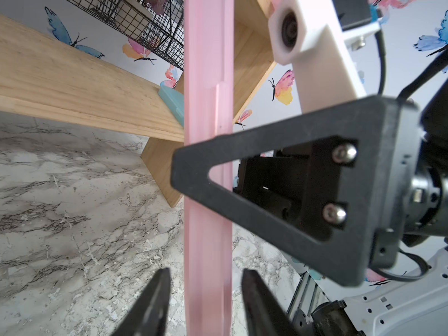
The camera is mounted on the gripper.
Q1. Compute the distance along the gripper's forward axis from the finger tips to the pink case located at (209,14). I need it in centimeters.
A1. roughly 3.6 cm

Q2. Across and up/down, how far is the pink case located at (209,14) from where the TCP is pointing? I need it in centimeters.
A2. right by 0.2 cm and up by 10.7 cm

